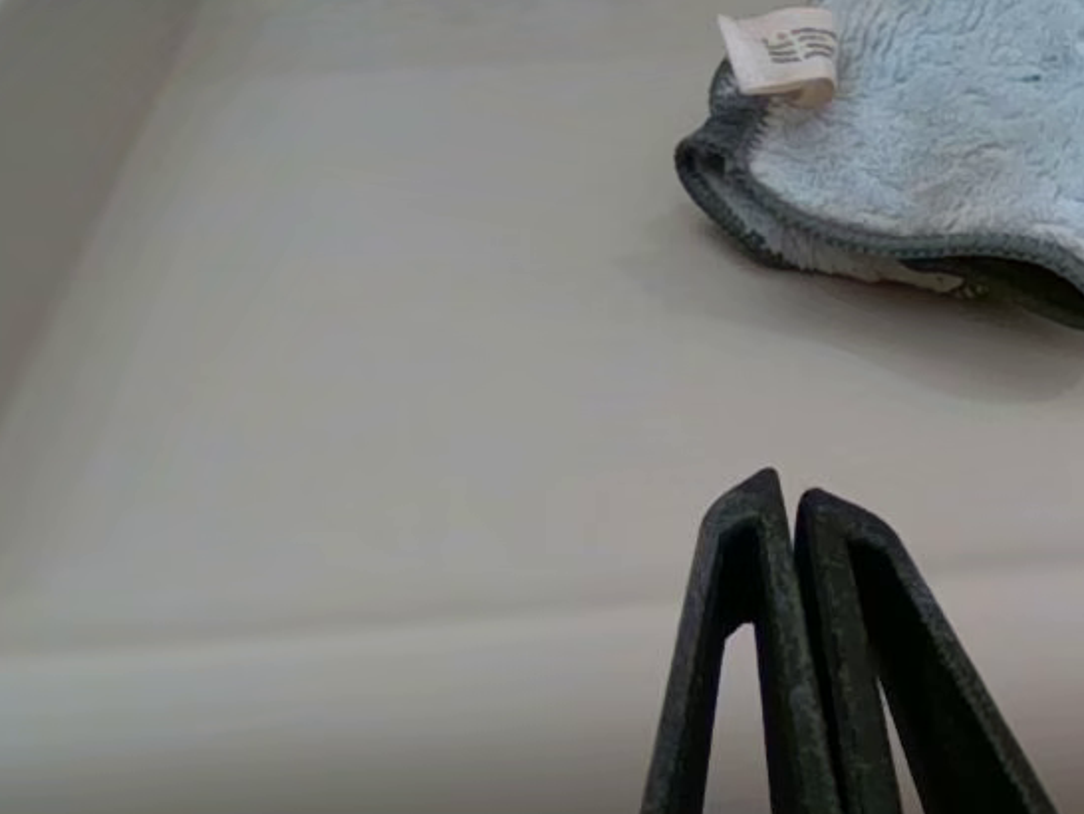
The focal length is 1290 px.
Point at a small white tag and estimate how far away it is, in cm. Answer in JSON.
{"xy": [779, 46], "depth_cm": 26.4}
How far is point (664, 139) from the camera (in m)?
0.343
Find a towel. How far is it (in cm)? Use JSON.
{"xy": [1053, 155], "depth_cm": 25.9}
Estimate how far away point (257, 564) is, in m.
0.229
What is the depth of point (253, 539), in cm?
23.4
